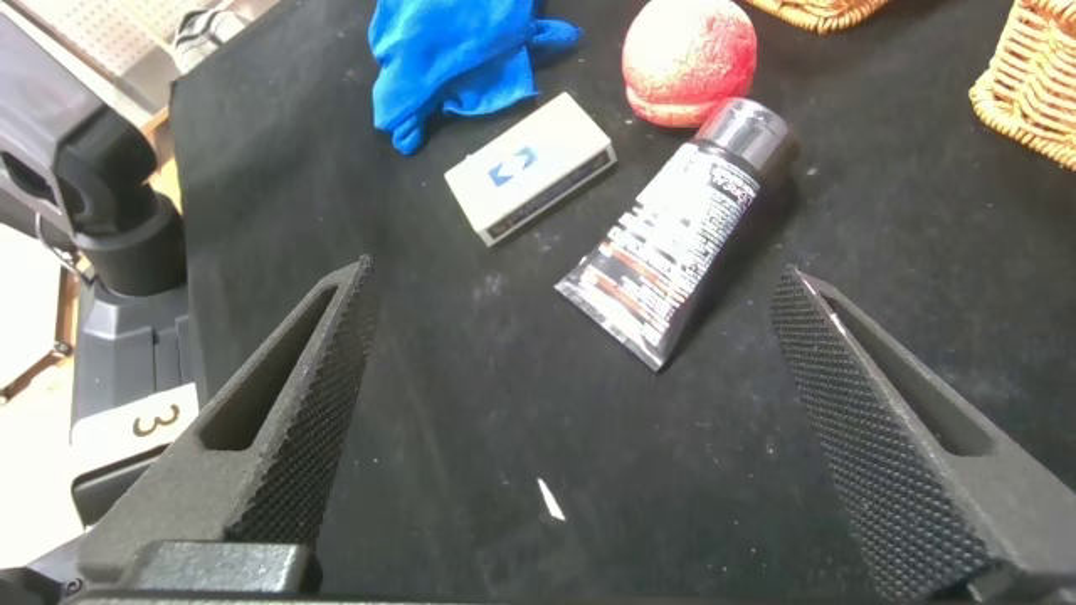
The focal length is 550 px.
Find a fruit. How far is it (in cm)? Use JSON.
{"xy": [690, 59], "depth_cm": 27.7}
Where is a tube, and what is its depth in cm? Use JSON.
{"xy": [681, 227], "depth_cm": 26.0}
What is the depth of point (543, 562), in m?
0.24
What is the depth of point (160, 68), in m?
2.48
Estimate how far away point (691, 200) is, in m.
0.26
